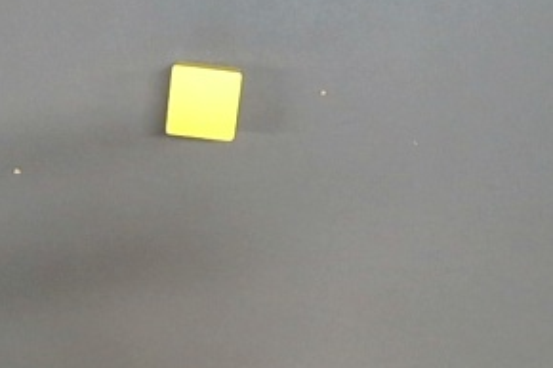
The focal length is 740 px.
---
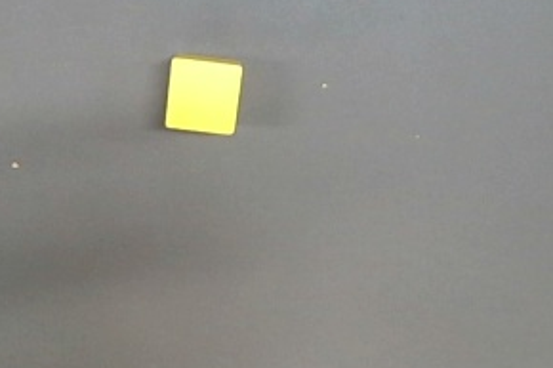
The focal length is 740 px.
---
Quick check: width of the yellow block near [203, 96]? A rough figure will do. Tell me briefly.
About 0.05 metres.

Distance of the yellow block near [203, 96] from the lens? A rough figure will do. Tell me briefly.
It's roughly 0.51 metres from the lens.

